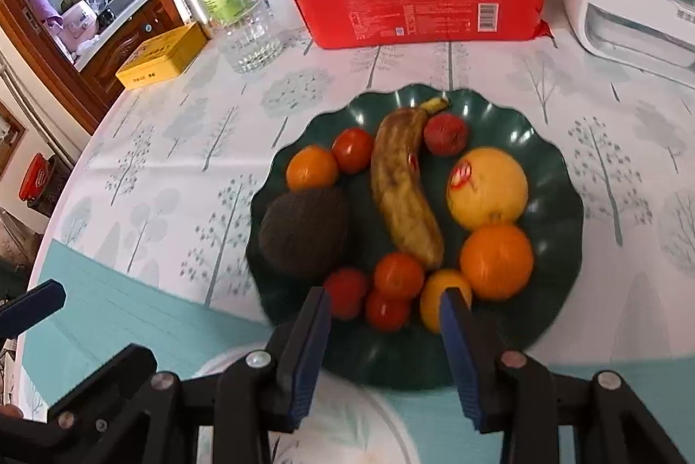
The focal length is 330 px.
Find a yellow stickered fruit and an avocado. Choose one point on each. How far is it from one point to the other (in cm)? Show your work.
Yellow stickered fruit: at (489, 189), depth ≈ 19.2 cm
Avocado: at (304, 230), depth ≈ 19.3 cm
Offset across the image ≈ 11.3 cm
Depth offset = 19.3 - 19.2 = 0.1 cm
Total distance = √(offset across the image² + depth offset²) = √(11.3² + 0.1²) = 11.3 cm
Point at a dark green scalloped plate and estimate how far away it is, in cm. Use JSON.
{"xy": [557, 173], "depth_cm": 21.9}
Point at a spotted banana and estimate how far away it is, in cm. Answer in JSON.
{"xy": [402, 195], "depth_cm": 21.2}
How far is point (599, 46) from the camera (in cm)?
29.7
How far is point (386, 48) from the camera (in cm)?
36.2
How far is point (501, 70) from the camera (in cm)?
31.4
